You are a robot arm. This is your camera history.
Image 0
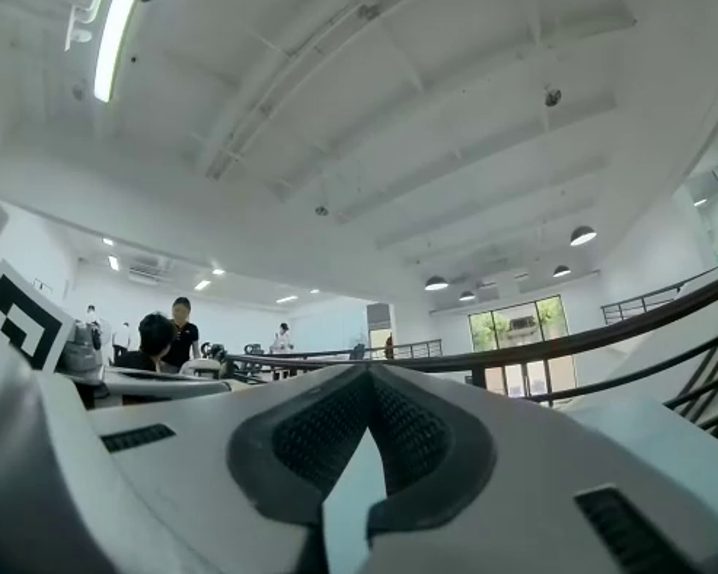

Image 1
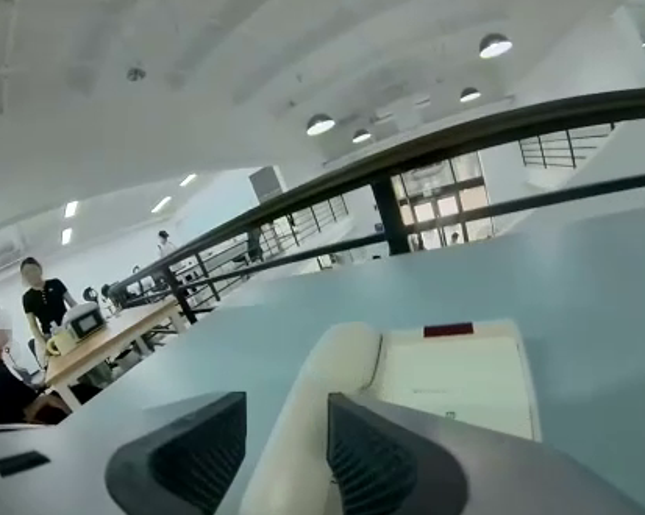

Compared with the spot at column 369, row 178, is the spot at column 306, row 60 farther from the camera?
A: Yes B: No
A
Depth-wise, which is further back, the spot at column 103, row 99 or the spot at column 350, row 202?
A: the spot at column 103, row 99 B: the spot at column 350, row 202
B
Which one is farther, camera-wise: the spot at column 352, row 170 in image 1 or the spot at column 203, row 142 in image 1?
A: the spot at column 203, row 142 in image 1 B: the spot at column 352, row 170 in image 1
A
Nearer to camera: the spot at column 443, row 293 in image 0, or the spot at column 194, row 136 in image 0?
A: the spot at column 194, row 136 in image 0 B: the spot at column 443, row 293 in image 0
A
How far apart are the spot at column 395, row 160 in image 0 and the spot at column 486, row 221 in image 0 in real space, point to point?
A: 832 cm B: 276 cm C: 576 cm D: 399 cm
B
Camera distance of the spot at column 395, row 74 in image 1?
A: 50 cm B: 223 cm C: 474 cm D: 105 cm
C
